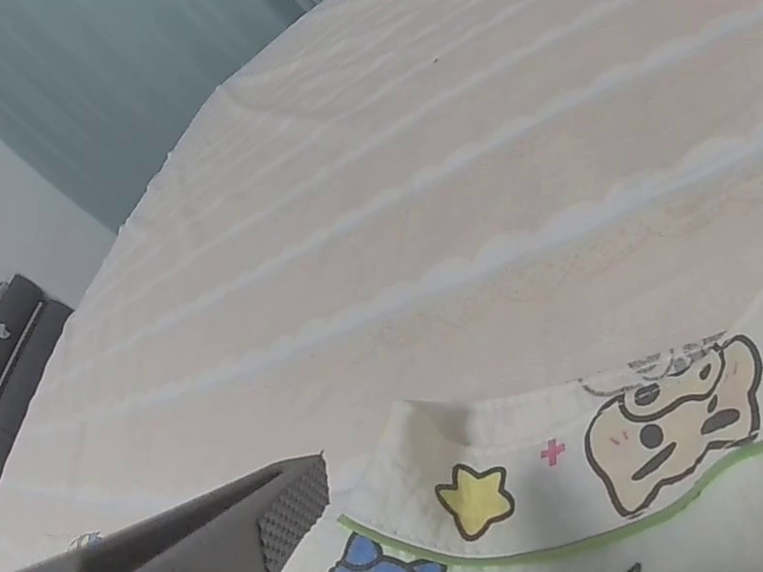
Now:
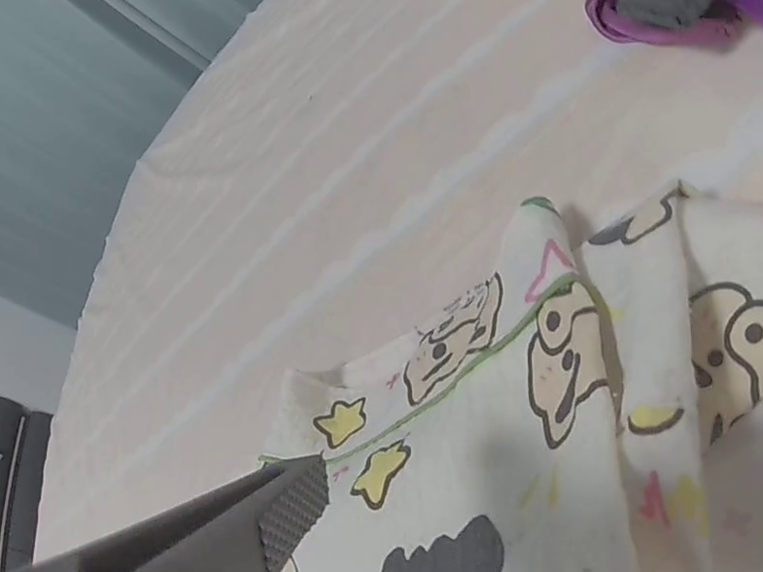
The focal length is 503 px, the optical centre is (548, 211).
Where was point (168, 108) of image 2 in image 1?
[262, 39]
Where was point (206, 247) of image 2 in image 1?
[280, 191]
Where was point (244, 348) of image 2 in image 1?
[309, 324]
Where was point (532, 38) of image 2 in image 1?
[751, 52]
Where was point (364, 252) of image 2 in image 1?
[500, 255]
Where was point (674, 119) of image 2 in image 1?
out of view
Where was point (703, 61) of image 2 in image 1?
out of view
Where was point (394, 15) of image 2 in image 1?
out of view
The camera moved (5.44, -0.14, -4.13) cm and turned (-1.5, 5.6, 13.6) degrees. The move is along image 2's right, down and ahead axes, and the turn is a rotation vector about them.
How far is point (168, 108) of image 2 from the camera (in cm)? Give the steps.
Same point in image 1: (262, 39)
Lens distortion: too large to triangulate
Estimated depth: about 132.0 cm
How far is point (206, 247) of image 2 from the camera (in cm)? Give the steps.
Same point in image 1: (280, 191)
Lens distortion: too large to triangulate
Estimated depth: about 39.5 cm
